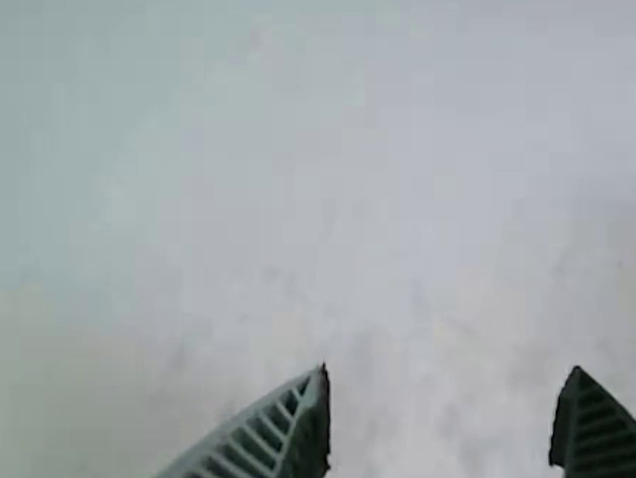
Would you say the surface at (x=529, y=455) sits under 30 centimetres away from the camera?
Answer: Yes.
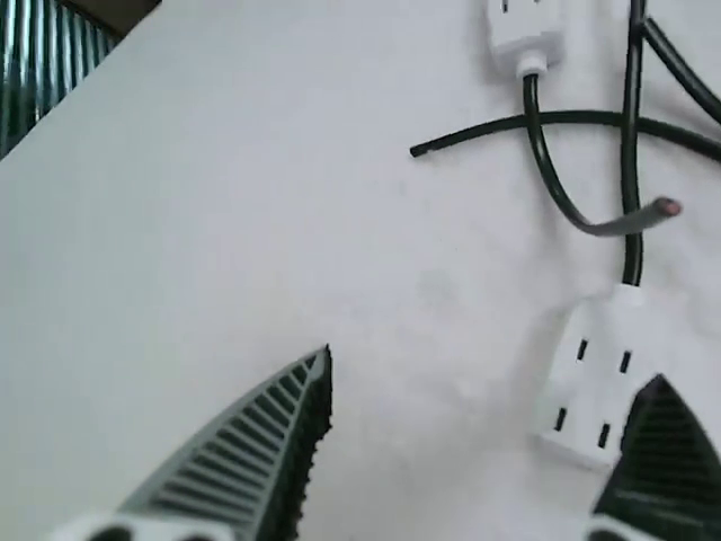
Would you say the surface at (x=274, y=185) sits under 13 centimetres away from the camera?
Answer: No.
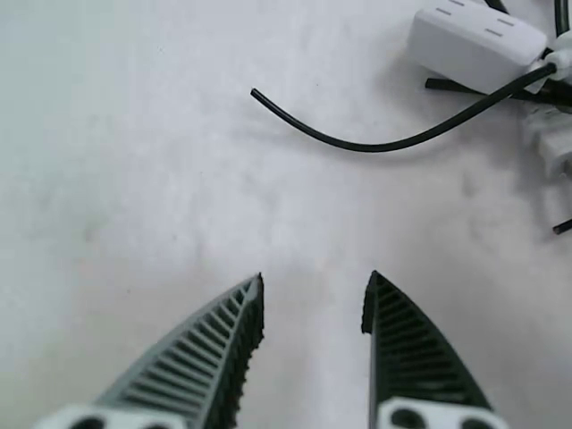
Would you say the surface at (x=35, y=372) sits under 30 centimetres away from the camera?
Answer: Yes.
